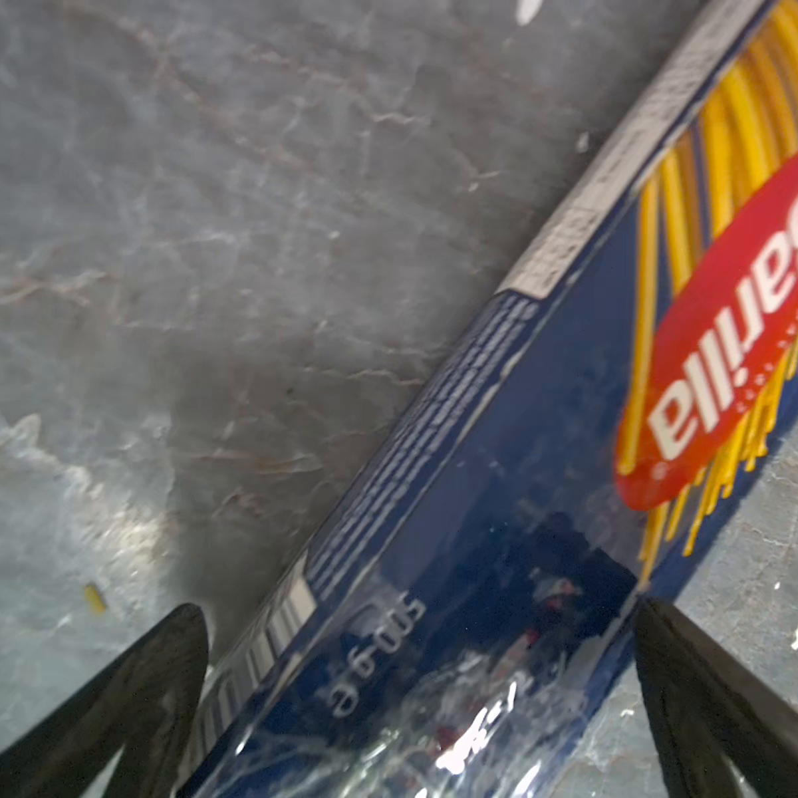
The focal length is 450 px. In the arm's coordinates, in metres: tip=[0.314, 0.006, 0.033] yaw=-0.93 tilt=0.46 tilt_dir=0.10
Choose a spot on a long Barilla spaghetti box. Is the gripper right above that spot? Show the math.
Long Barilla spaghetti box: at (422, 669)
Where the gripper would land: (420, 637)
Offset right in the picture ~ -0.003 m
Offset up in the picture ~ 0.003 m
Picture right, in the arm's axes = (cos(yaw), sin(yaw)) = (cos(-0.93), sin(-0.93)) = (0.598, -0.802)
Picture up, in the arm's axes = (-sin(yaw), cos(yaw)) = (0.802, 0.598)
Move = offset right * picture right + offset up * picture up = -0.003 * (0.598, -0.802) + 0.003 * (0.802, 0.598) = (0.001, 0.004) m
New position = tip + move = (0.314, 0.006) + (0.001, 0.004) = (0.315, 0.010) m
Distance to move = sqrt(0.001**2 + 0.004**2) = 0.004 m
Lined up (within 0.02 m)? 0.004 < 0.02, so yes
